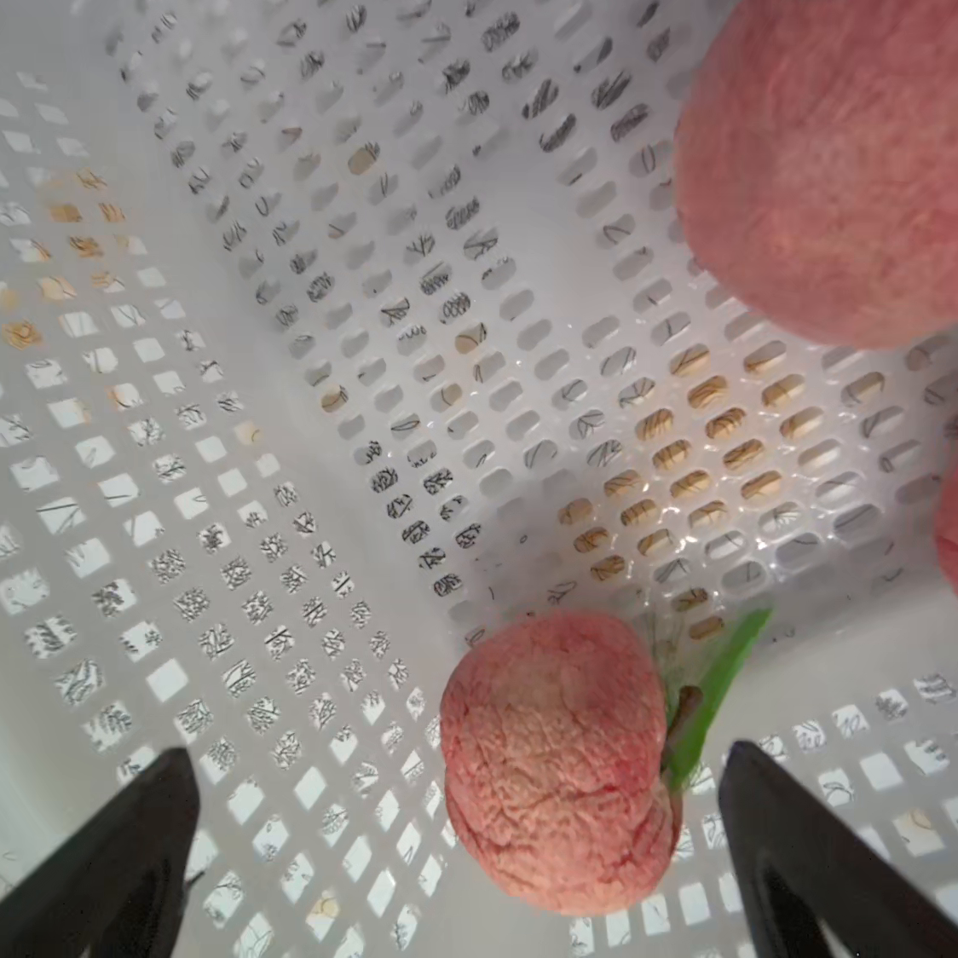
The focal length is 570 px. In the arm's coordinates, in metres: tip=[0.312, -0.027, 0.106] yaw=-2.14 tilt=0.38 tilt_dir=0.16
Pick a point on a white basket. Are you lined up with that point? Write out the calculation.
White basket: at (186, 153)
Going straight down, the gripper lands at: (529, 567)
Gap right in the image ≈ -0.114 m
Gap up in the image ≈ 0.121 m
Image right, in the arm's axes = (cos(yaw), sin(yaw)) = (cos(-2.14), sin(-2.14)) = (-0.539, -0.842)
Image up, in the arm's axes = (-sin(yaw), cos(yaw)) = (0.842, -0.539)
Move = gap right × image right + gap up × image up = -0.114 × (-0.539, -0.842) + 0.121 × (0.842, -0.539) = (0.163, 0.031) m
Target = tip + move = (0.312, -0.027) + (0.163, 0.031) = (0.475, 0.004) m
Length of the move = √(0.163² + 0.031²) = 0.166 m
Lined up (within 0.02 m)? 0.166 ≥ 0.02, so no
